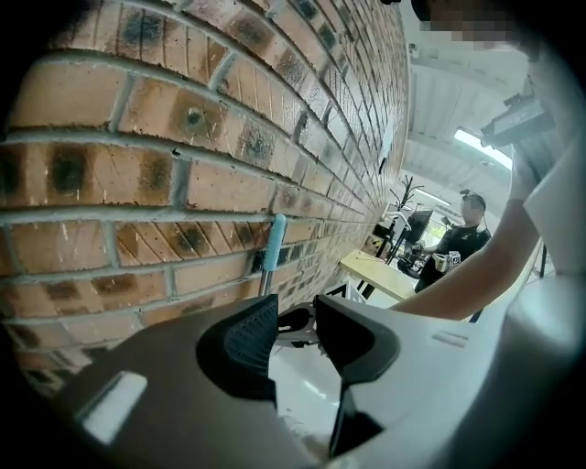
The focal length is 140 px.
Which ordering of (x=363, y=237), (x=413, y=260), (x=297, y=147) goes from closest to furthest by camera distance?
(x=297, y=147), (x=363, y=237), (x=413, y=260)

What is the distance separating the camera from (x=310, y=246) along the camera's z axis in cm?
40.8

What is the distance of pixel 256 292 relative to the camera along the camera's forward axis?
0.291 meters

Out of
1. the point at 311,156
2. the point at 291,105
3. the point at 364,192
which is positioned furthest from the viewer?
the point at 364,192

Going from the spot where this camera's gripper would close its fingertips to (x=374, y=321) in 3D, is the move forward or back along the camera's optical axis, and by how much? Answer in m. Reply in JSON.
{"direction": "back", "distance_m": 0.056}

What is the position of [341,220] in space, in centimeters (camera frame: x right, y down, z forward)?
(19.0, -4.0, 53.9)

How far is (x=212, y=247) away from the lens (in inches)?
6.37

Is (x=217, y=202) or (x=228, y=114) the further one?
(x=217, y=202)

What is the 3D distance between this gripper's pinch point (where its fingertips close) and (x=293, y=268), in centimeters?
28.0

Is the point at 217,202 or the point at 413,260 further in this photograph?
the point at 413,260

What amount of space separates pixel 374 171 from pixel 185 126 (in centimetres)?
78.7

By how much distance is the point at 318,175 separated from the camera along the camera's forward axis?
27.1cm

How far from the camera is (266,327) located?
81 mm

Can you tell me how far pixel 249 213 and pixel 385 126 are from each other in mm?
762

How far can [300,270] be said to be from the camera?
0.435 metres

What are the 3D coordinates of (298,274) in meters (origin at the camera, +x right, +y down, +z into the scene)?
(0.013, 0.143, 0.435)

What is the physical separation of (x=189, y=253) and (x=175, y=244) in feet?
0.073

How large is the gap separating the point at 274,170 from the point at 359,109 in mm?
322

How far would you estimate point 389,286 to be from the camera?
779 millimetres

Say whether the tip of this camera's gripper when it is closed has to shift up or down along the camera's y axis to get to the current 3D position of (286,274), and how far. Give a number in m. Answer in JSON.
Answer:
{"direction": "down", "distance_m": 0.066}

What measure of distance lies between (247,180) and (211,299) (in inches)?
7.74

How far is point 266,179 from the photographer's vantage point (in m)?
0.181

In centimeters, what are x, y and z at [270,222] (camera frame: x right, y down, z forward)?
(-4.0, -1.4, 22.6)

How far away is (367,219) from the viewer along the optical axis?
1.150 m

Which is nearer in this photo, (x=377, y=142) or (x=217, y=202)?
(x=217, y=202)

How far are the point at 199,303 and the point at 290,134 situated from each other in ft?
0.952

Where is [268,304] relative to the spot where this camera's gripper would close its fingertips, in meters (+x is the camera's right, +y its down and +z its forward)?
(-0.026, -0.004, -0.025)
